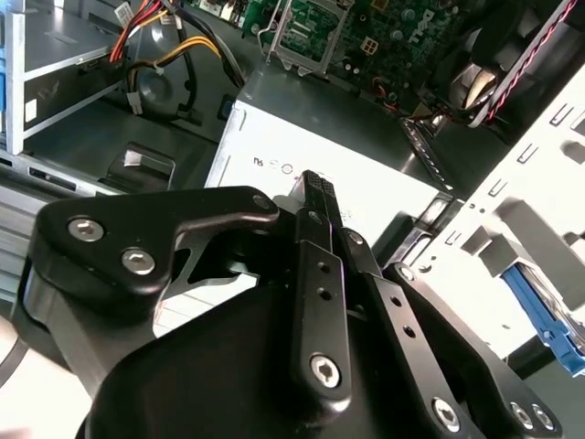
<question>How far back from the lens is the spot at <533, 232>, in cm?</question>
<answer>35.7 cm.</answer>
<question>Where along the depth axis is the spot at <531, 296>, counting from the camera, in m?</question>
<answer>0.352 m.</answer>
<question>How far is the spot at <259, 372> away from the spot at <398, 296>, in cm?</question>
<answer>4.5 cm.</answer>
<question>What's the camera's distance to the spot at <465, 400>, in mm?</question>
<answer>88 mm.</answer>
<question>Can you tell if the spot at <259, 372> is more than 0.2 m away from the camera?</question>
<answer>No.</answer>
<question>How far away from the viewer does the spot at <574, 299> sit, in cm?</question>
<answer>28.5 cm.</answer>
